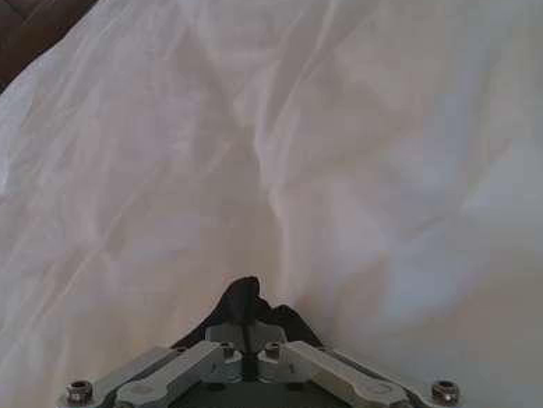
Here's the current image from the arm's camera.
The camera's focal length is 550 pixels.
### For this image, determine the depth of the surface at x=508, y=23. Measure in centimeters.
about 28.9 cm

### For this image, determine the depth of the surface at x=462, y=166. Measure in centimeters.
about 25.5 cm

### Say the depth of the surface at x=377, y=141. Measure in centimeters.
about 30.4 cm

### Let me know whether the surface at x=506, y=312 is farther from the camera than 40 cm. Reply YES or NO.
NO

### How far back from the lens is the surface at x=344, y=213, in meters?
about 0.292 m

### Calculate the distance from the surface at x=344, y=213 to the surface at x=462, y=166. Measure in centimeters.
about 6.4 cm

